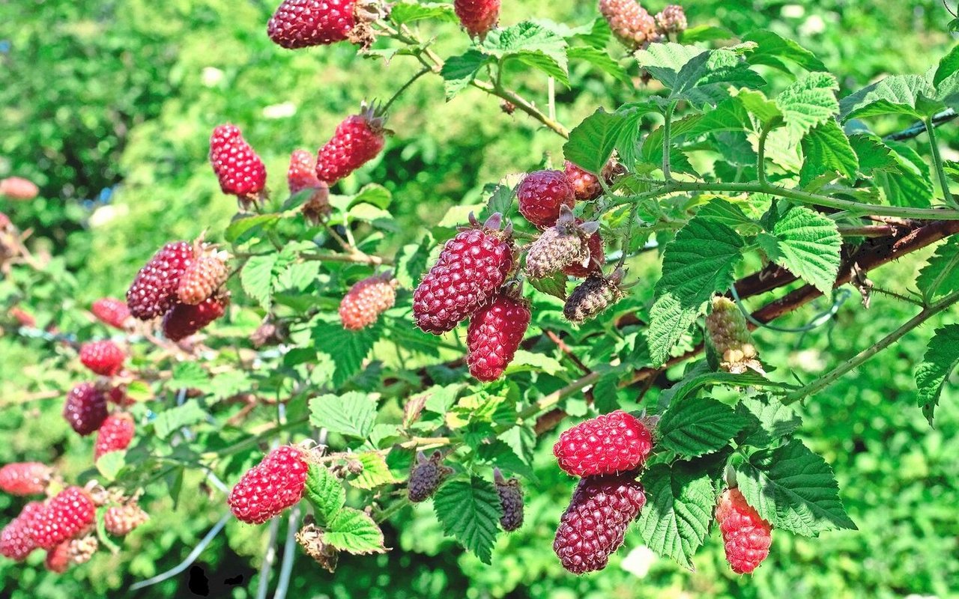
(1) At what distance from the camera does the green stem seen at (667,140) appear? I need it in cm.
Solution: 52.3 cm.
(2) At what distance from the camera does the ripe red berry seen at (463,277) appear? I need it in cm.
Solution: 48.2 cm.
(3) At what distance from the camera does the surface at (534,201) appear? I need it in cm.
Solution: 50.0 cm.
(4) At what distance from the camera does the small green leaflet seen at (689,280) appear? I need it in cm.
Solution: 51.1 cm.
